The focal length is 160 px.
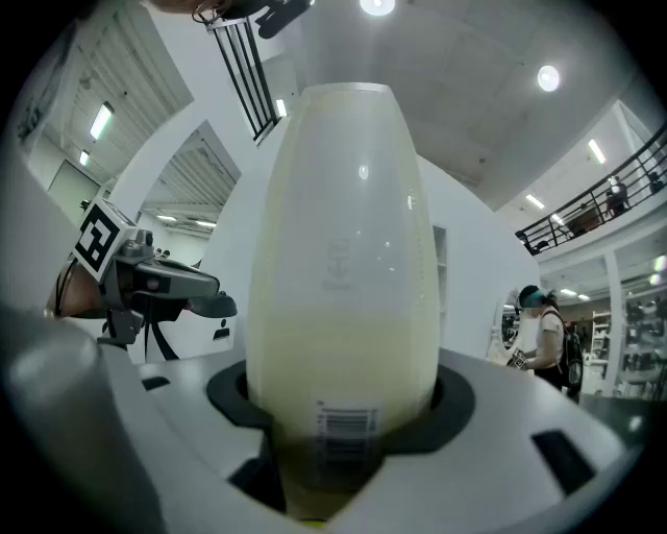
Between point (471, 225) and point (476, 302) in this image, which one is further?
point (471, 225)

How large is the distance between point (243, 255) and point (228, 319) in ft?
2.05

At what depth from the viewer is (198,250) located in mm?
2641

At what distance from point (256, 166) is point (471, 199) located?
257.5 centimetres

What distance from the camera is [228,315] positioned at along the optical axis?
0.85 metres

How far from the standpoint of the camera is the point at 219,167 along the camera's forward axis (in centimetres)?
143.8

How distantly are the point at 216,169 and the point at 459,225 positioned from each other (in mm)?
2843

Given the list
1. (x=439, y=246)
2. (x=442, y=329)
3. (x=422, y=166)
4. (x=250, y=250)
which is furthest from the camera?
(x=422, y=166)

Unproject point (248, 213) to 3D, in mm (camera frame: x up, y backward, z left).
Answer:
(503, -1408, 870)

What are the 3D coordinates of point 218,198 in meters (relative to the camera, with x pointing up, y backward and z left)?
(1.077, -2.133, 1.944)

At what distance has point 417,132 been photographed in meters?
2.62

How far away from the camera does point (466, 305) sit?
1.08 m

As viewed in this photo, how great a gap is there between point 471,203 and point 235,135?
8.921ft

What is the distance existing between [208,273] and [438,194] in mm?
2440

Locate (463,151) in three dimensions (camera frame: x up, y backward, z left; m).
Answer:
(2.686, -2.662, -3.042)

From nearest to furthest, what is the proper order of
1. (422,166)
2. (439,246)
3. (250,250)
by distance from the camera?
(439,246) < (250,250) < (422,166)

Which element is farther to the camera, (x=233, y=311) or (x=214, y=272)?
(x=214, y=272)

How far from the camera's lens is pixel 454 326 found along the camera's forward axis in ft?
3.38

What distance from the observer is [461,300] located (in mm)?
1095

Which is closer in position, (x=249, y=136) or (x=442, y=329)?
(x=442, y=329)

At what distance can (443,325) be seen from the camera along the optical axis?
0.91 m

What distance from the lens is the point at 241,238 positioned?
133.7 cm

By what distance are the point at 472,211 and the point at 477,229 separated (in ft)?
0.78
